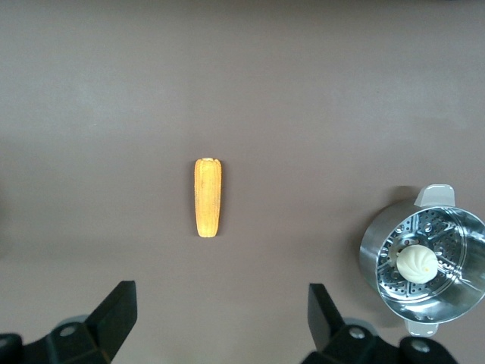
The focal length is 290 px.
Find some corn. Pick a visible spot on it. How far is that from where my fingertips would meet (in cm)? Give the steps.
Where the fingertips would meet: at (225, 290), depth ≈ 16.4 cm
Corn: at (208, 197), depth ≈ 55.3 cm
Ahead = object depth − fingertip depth = 55.3 − 16.4 = 38.9 cm
Right of the fingertips ≈ -5.6 cm
Down from the fingertips ≈ -3.3 cm
Straight-line distance = √(ahead² + right² + down²) = √(38.9² + (-5.6)² + (-3.3)²) = 39.4 cm
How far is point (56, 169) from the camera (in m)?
0.58
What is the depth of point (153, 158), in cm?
58.4
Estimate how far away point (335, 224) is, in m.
0.62
